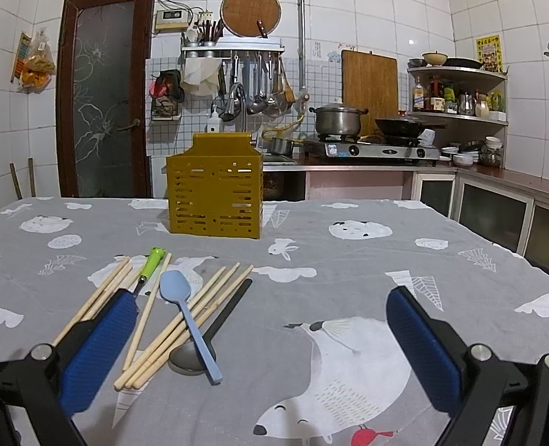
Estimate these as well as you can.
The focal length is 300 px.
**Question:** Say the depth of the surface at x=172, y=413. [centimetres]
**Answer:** 16.5

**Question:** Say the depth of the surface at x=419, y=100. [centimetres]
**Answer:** 182.3

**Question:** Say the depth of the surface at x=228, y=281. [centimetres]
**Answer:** 34.7

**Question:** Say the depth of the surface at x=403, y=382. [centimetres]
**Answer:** 19.2

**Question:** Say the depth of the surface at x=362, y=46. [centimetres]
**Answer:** 170.8

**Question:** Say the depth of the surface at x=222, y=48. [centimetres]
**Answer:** 148.1

